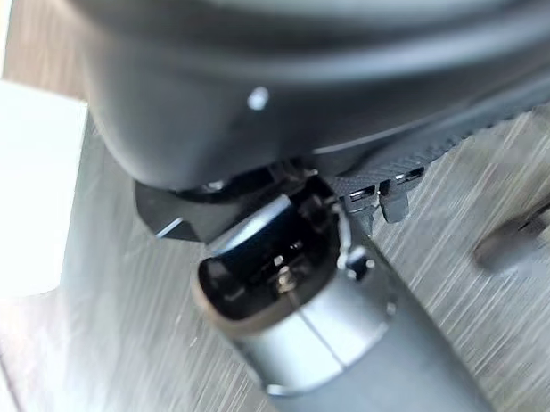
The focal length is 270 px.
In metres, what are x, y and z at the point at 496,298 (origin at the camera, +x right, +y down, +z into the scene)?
(0.414, 0.172, 0.494)

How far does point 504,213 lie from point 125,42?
0.61m

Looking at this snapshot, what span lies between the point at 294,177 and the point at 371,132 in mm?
23

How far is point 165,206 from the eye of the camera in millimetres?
83

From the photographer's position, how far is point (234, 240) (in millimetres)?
75

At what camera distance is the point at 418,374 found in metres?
0.07

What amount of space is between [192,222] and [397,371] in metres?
0.07

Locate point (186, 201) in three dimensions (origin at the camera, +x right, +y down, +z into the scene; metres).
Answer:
(-0.026, -0.001, 0.081)

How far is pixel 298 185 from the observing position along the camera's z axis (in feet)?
0.25

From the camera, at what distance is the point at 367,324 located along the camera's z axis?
66 mm

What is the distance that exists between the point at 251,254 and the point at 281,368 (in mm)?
30

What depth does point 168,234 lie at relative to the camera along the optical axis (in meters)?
0.09

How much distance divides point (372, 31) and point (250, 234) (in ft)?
0.17

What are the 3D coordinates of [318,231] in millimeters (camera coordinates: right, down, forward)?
(12, 7, 72)

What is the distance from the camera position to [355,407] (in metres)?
0.07

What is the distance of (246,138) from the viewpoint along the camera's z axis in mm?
62

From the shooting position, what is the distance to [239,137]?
0.06m

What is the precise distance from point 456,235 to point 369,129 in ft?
1.78
